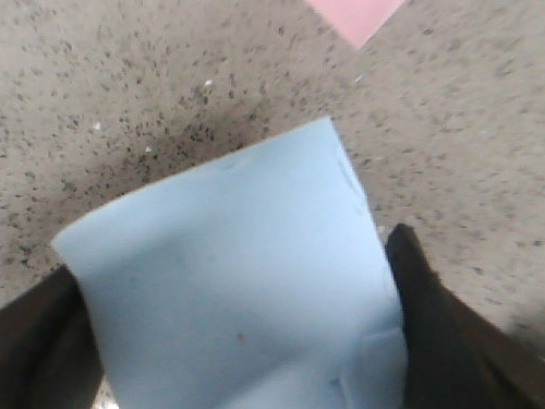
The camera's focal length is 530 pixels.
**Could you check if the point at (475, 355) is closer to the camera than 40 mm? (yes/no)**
No.

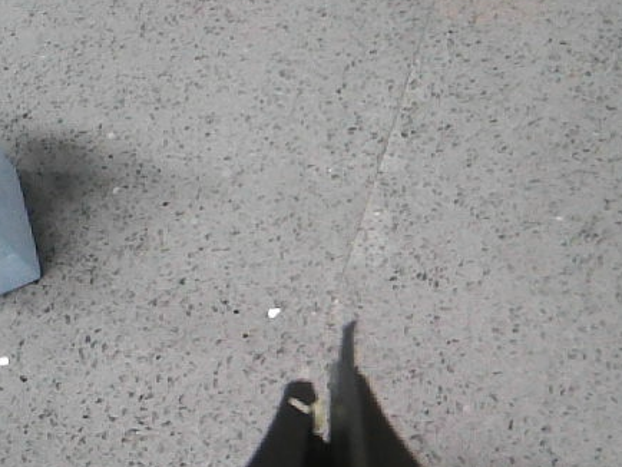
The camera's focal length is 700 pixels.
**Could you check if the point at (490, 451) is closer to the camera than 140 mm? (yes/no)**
No.

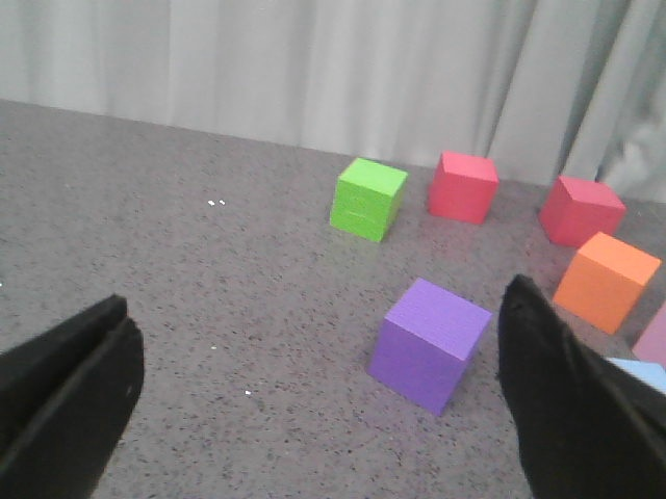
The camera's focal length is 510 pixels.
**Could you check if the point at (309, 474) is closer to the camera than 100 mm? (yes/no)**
No.

